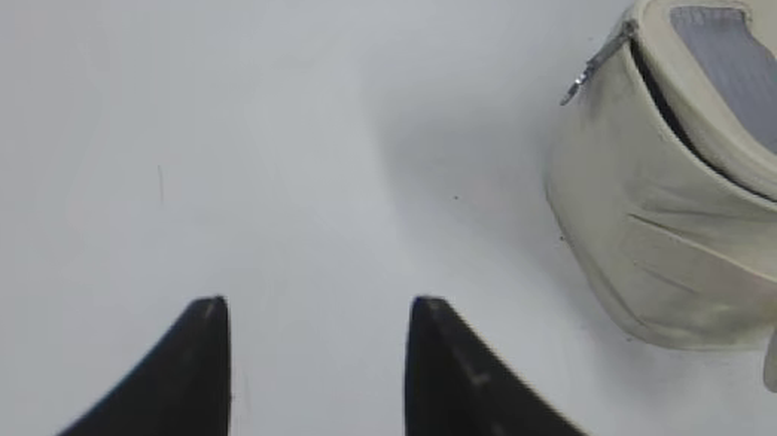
- Where does the bag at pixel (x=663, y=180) sit laterally compared with the fingertips in centimetres? Roughly is fine.
- 16 centimetres right
- what's the forward distance to the bag from the fingertips along the gripper's pointing direction
In centimetres, please. Roughly is fine.
- 22 centimetres
